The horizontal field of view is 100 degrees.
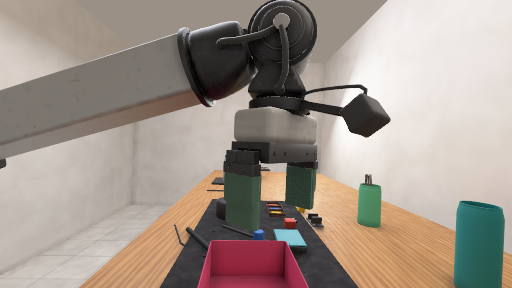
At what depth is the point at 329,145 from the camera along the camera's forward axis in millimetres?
3478

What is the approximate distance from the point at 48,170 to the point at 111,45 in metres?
1.85

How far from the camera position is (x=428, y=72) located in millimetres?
1620

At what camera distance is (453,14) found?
144.0 centimetres

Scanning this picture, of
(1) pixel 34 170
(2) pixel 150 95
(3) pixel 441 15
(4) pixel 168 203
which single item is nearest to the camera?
(2) pixel 150 95

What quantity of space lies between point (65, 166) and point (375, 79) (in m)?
3.42

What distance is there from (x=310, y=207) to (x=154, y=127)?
3.91 meters

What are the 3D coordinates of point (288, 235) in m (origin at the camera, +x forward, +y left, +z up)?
(0.870, -0.130, -0.366)

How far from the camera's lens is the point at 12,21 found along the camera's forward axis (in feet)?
5.74

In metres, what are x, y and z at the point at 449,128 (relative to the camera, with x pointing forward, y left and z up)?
(1.434, -1.276, 0.102)

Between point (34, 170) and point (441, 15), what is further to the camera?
point (34, 170)

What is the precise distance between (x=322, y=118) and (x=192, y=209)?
312.5cm

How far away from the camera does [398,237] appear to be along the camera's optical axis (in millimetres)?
989

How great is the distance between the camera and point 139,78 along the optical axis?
0.775ft

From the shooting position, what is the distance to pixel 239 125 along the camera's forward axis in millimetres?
224

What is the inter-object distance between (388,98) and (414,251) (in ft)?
5.29

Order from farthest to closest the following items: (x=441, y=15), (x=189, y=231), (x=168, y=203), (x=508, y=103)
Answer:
1. (x=168, y=203)
2. (x=441, y=15)
3. (x=508, y=103)
4. (x=189, y=231)

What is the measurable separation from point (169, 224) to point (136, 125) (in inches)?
126.41

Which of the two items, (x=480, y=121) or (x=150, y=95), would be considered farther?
(x=480, y=121)

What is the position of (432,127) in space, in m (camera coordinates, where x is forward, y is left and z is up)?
(1.566, -1.270, 0.119)

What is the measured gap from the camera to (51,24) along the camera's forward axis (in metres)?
2.09

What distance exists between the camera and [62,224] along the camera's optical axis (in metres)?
2.32

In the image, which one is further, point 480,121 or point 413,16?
point 413,16
